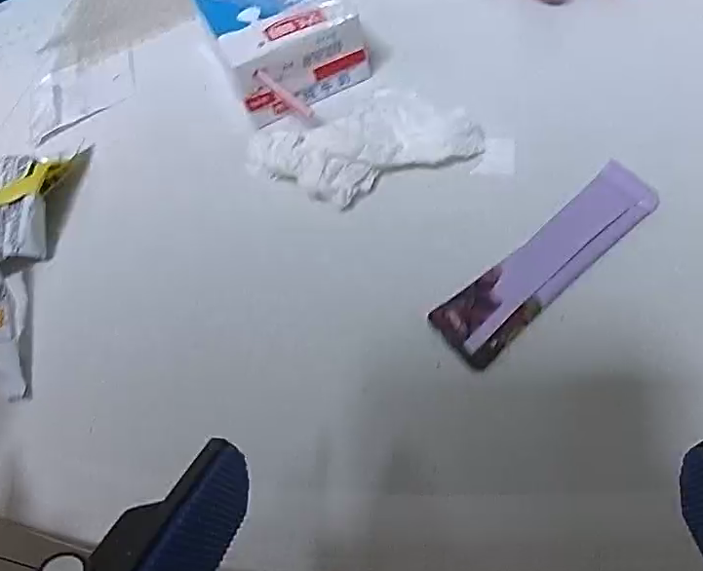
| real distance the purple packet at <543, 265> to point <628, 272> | 0.032 m |
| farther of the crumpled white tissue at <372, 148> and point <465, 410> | the crumpled white tissue at <372, 148> |
